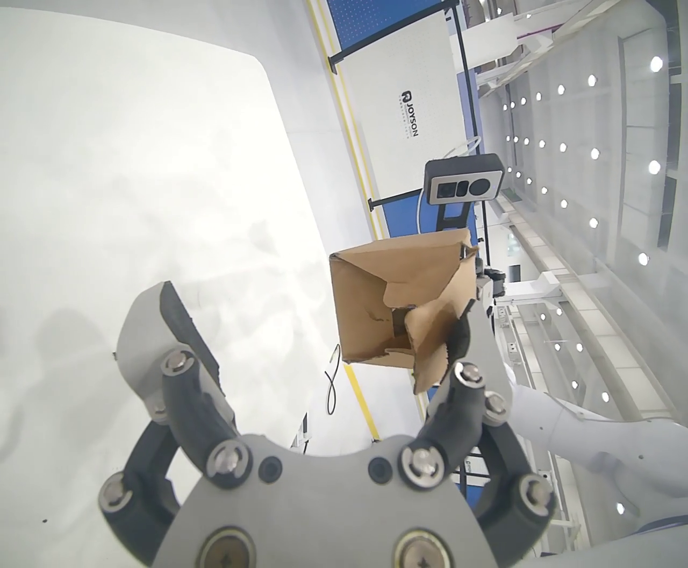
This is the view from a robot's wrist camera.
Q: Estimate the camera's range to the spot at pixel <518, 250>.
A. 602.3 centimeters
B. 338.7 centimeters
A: A
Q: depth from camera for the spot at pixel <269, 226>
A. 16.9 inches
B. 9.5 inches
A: A
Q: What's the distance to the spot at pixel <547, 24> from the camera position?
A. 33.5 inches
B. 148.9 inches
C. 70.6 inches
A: B
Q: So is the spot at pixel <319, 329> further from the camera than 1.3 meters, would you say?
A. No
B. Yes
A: A
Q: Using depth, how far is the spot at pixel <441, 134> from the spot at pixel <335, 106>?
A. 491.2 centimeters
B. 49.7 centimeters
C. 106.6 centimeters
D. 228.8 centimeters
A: C
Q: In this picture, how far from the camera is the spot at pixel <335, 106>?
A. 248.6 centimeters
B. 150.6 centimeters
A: A
